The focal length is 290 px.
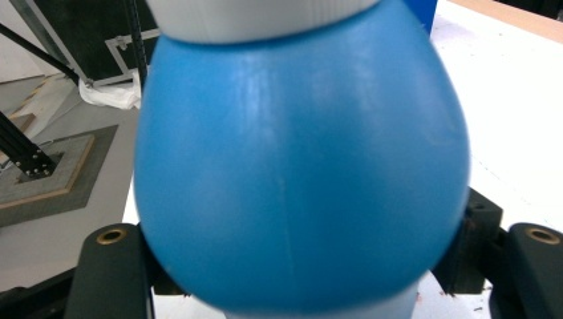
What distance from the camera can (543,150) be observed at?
229mm

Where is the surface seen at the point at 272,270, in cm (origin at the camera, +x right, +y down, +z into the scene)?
(-0.2, 2.1, 5.5)

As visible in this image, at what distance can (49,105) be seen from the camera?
1994mm

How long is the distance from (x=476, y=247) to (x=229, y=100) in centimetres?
7.1

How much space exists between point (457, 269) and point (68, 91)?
266.5 centimetres

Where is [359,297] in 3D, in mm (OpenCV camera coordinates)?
(16, 28, 58)

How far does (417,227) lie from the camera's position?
0.181ft

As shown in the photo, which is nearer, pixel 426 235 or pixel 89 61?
pixel 426 235

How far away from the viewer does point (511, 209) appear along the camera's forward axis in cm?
19.7

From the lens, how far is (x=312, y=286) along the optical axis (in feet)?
0.18

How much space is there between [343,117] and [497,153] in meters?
0.25

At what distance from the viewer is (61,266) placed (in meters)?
1.03

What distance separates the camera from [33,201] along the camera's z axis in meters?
1.30

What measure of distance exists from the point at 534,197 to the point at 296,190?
0.759 ft

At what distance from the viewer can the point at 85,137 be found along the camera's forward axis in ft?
5.15

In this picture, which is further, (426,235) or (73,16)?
(73,16)

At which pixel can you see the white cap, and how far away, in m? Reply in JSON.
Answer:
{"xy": [259, 16], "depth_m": 0.046}

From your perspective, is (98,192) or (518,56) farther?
(98,192)
